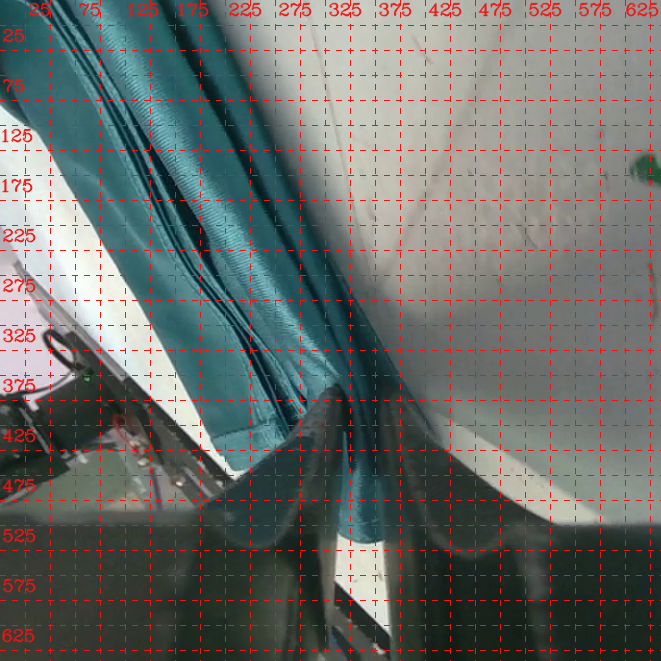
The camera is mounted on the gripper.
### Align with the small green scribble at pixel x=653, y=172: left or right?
right

